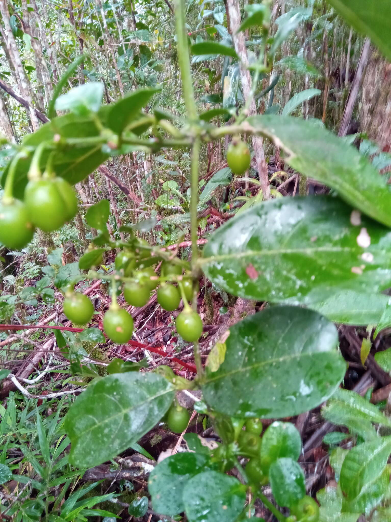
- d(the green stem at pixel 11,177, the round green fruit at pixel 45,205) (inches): 0.5
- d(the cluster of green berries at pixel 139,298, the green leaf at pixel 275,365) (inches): 2.2
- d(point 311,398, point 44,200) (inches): 4.1
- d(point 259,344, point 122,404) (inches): 2.3
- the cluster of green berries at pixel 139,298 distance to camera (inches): 5.6
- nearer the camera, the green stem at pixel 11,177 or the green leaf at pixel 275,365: green stem
